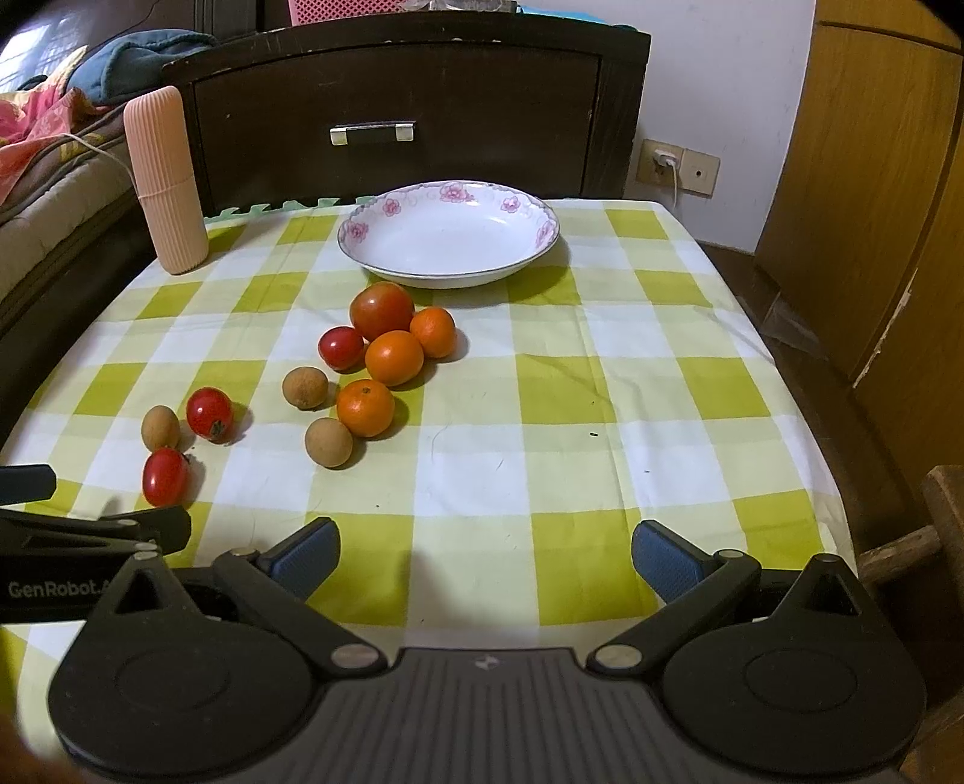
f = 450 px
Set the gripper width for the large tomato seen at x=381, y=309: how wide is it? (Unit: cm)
4.2 centimetres wide.

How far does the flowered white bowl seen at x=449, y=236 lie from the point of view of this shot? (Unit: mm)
I'd say 384 millimetres.

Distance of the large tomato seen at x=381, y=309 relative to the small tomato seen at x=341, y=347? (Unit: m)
roughly 0.035 metres

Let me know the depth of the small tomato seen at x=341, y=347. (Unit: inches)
Its depth is about 10.6 inches.

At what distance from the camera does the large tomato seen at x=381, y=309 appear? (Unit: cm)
Looks like 26.9 centimetres.

